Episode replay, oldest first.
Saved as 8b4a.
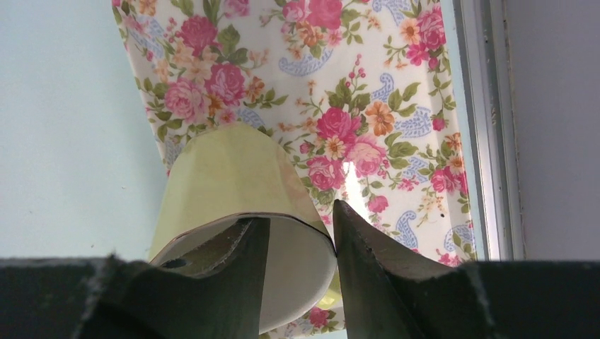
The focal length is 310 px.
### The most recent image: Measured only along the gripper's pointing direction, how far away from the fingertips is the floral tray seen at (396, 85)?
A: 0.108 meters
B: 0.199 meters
A: 0.108 meters

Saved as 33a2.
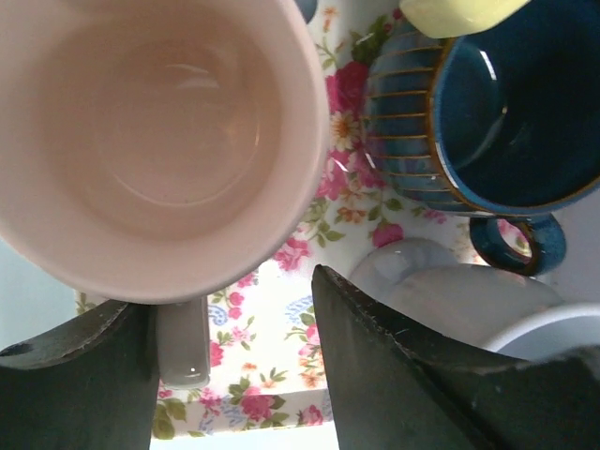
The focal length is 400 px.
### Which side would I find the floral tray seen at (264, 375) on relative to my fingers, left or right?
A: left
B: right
B: right

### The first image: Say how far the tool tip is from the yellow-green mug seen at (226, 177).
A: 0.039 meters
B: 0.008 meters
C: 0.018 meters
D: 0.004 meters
A: 0.039 meters

